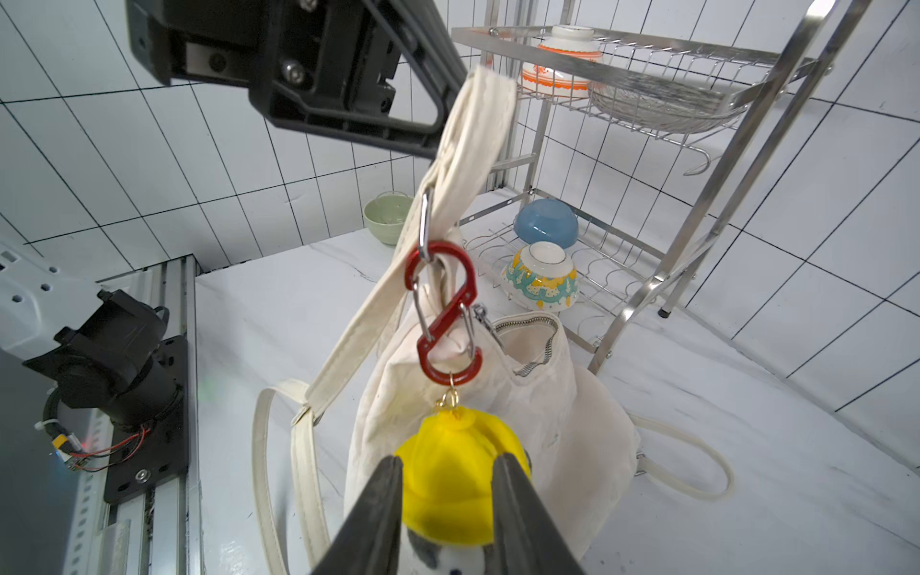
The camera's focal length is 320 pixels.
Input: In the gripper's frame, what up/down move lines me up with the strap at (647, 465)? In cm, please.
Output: down 24.2
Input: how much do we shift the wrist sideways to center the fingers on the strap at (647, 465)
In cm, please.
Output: right 22.4
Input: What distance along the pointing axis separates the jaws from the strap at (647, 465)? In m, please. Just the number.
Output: 0.180
